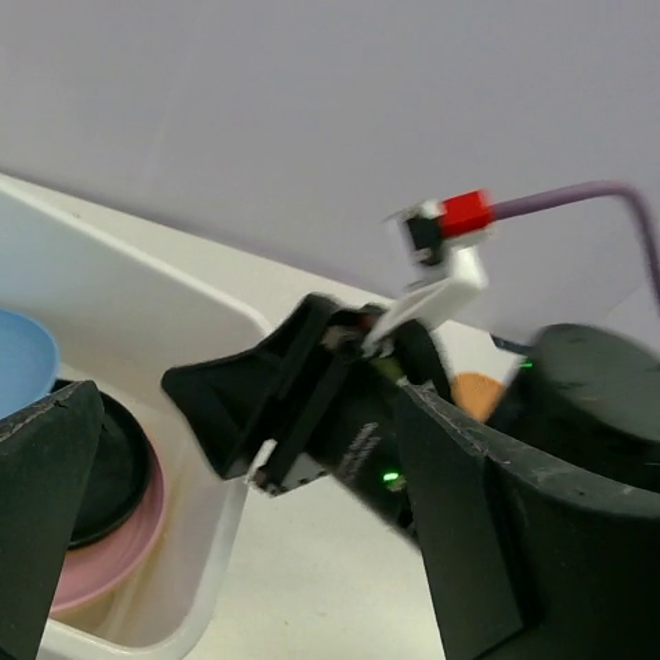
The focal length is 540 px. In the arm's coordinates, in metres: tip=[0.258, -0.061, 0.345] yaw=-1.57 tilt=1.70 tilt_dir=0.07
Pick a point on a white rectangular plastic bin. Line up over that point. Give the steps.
White rectangular plastic bin: at (0, 227)
Going straight down, the gripper lands: below the image
Gap right in the image ≈ -0.136 m
Gap up in the image ≈ 0.267 m
Image right, in the arm's axes = (cos(yaw), sin(yaw)) = (cos(-1.57), sin(-1.57)) = (0.001, -1.000)
Image up, in the arm's axes = (-sin(yaw), cos(yaw)) = (1.000, 0.001)
Move = gap right × image right + gap up × image up = -0.136 × (0.001, -1.000) + 0.267 × (1.000, 0.001) = (0.267, 0.136) m
Goal = tip + move = (0.258, -0.061) + (0.267, 0.136) = (0.525, 0.075) m
Distance to move = √(0.267² + 0.136²) = 0.300 m
Already lined up (within 0.02 m)? 0.300 ≥ 0.02, so no
